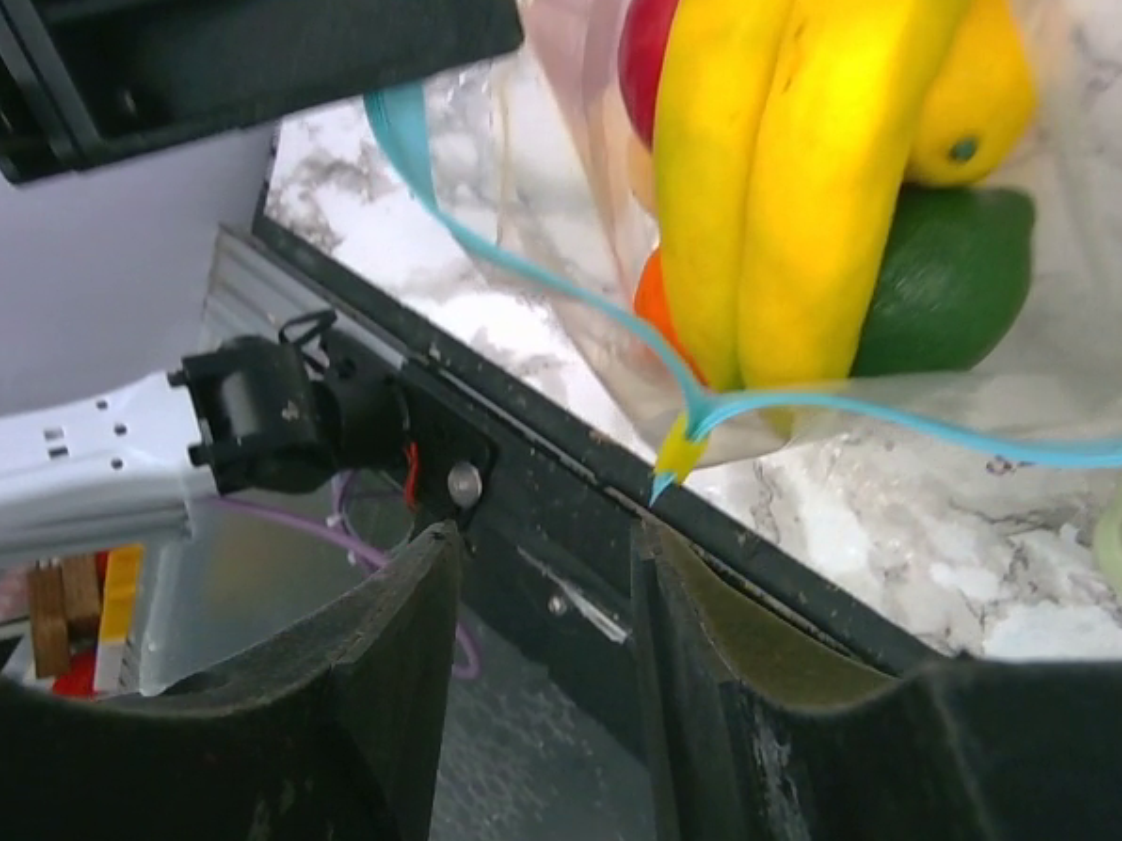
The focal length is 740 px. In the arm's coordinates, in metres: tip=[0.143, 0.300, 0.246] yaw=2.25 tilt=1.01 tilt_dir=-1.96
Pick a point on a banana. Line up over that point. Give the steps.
Banana: pixel (863, 53)
Spot straight below the gripper: (884, 470)
Offset right in the image ≈ 0.046 m (as if seen from straight overhead; perspective puts the point's pixel left of the landing spot)
Offset up in the image ≈ 0.103 m
Image right, in the arm's axes = (cos(yaw), sin(yaw)) = (cos(2.25), sin(2.25)) = (-0.628, 0.778)
Image up, in the arm's axes = (-sin(yaw), cos(yaw)) = (-0.778, -0.628)
Move = offset right * image right + offset up * image up = 0.046 * (-0.628, 0.778) + 0.103 * (-0.778, -0.628) = (-0.109, -0.029) m
New position = tip + move = (0.143, 0.300) + (-0.109, -0.029) = (0.034, 0.271) m
Length of the move = sqrt((-0.109)^2 + (-0.029)^2) = 0.113 m
Already lined up (within 0.02 m)? 0.113 >= 0.02, so no
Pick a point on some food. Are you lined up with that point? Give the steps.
Food: pixel (979, 108)
Spot straight below the gripper: (884, 470)
Offset right in the image ≈ 0.063 m
Offset up in the image ≈ 0.098 m
Image right, in the arm's axes = (cos(yaw), sin(yaw)) = (cos(2.25), sin(2.25)) = (-0.628, 0.778)
Image up, in the arm's axes = (-sin(yaw), cos(yaw)) = (-0.778, -0.628)
Move = offset right * image right + offset up * image up = 0.063 * (-0.628, 0.778) + 0.098 * (-0.778, -0.628) = (-0.116, -0.013) m
New position = tip + move = (0.143, 0.300) + (-0.116, -0.013) = (0.027, 0.287) m
Length of the move = sqrt((-0.116)^2 + (-0.013)^2) = 0.117 m
Lined up (within 0.02 m)? 0.117 >= 0.02, so no
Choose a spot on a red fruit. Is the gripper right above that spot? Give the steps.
Red fruit: pixel (633, 85)
Spot straight below the gripper: (884, 470)
Offset right in the image ≈ -0.026 m
Offset up in the image ≈ 0.122 m
Image right, in the arm's axes = (cos(yaw), sin(yaw)) = (cos(2.25), sin(2.25)) = (-0.628, 0.778)
Image up, in the arm's axes = (-sin(yaw), cos(yaw)) = (-0.778, -0.628)
Move = offset right * image right + offset up * image up = -0.026 * (-0.628, 0.778) + 0.122 * (-0.778, -0.628) = (-0.079, -0.097) m
New position = tip + move = (0.143, 0.300) + (-0.079, -0.097) = (0.064, 0.203) m
Length of the move = sqrt((-0.079)^2 + (-0.097)^2) = 0.125 m
Lined up (within 0.02 m)? 0.125 >= 0.02, so no
